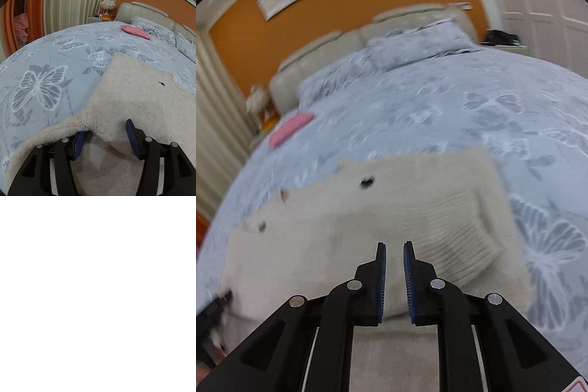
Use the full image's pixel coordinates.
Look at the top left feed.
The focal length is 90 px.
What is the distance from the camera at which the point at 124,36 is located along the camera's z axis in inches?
16.55

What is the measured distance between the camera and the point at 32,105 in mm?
126

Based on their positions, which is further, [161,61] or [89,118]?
[161,61]

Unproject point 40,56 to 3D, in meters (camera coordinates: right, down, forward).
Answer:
(-0.169, -0.117, 0.212)

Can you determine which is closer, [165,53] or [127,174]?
[127,174]

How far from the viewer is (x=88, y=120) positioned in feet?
0.346

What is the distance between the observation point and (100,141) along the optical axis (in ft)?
0.332

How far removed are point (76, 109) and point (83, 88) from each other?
4.2 cm

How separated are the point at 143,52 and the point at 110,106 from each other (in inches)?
12.52

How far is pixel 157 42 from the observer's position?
548 millimetres

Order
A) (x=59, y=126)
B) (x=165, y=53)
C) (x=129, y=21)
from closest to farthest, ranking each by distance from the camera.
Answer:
(x=59, y=126) → (x=165, y=53) → (x=129, y=21)

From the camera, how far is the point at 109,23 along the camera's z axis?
0.714m

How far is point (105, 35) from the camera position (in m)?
0.373

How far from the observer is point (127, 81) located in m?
0.156

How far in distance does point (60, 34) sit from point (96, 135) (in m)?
0.455

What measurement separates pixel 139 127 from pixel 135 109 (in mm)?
27

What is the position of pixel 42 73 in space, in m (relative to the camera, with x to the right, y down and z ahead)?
(-0.121, -0.053, 0.171)
